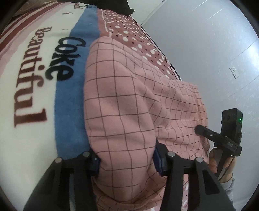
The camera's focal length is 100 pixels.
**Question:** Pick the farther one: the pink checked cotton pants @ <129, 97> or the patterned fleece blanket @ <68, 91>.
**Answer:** The patterned fleece blanket.

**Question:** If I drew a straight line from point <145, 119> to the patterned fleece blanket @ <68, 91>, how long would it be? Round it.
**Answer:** 11 cm.

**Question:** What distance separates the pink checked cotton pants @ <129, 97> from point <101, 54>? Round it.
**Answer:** 6 cm.

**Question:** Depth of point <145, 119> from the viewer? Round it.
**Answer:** 9 cm.

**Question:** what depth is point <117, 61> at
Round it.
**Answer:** 9 cm.

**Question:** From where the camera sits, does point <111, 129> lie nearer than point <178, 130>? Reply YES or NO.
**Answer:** YES.

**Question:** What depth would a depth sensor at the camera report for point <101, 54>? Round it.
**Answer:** 9 cm.

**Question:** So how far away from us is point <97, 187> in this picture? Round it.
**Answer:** 8 cm.

